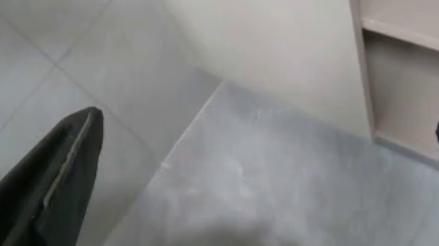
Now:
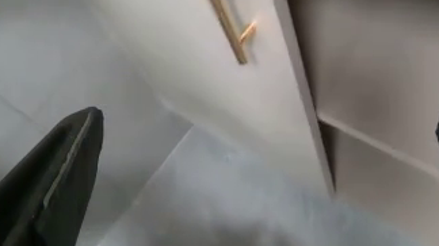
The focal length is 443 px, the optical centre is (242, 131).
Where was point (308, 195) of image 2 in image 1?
[343, 142]
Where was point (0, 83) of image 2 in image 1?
[29, 27]
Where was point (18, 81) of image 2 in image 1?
[46, 27]
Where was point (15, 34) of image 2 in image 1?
out of view
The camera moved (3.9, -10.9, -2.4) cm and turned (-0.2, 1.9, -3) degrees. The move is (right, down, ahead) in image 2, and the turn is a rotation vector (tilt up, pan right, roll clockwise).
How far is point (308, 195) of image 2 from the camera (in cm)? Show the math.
Same point in image 1: (343, 142)
Lens distortion: small
Without the rotation = (343, 142) rotated by (0.2, -1.9, 3) degrees = (327, 145)
Disparity in y = 145 - 195 = -50 px
Pixels from centre = 145 - 131 = 14 px
Depth = (focal length · move down - pixels from centre · move ahead) / disparity = (443 · (-10.9) - 14 · (-2.4)) / (-50) = (-4828.7 - (-33.6)) / (-50) = -4795.1 / (-50) = 95.9 cm
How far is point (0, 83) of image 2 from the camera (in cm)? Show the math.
Same point in image 1: (29, 27)
Lens distortion: small
Without the rotation = (29, 27) rotated by (0.2, -1.9, 3) degrees = (16, 12)
Disparity in y = 12 - 83 = -71 px
Pixels from centre = 12 - 131 = -119 px
Depth = (focal length · move down - pixels from centre · move ahead) / disparity = (443 · (-10.9) - (-119) · (-2.4)) / (-71) = (-4828.7 - 285.6) / (-71) = -5114.3 / (-71) = 72.0 cm
